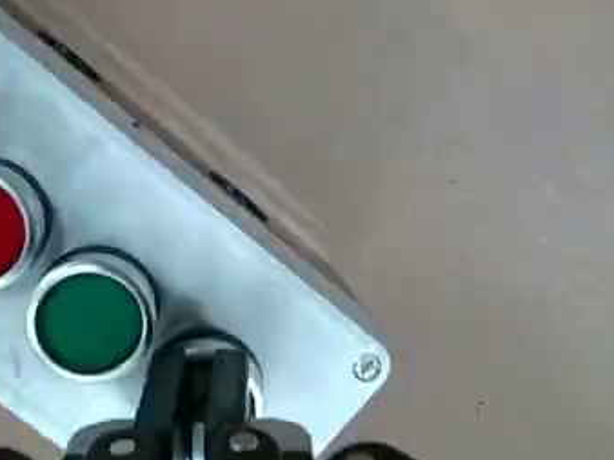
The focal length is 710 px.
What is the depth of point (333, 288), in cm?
18.8
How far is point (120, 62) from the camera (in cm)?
23.1
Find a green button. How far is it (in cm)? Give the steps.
Location: (89, 320)
Edges: (53, 286), (126, 360)
Apparent size = √((126 - 53)² + (360 - 286)²) = 104 px
Physical size ≈ 2.3 cm
Distance from the camera = focal length × physical size / apparent size = 710 × 2.3 / 104 = 15.7 cm
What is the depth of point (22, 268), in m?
0.15
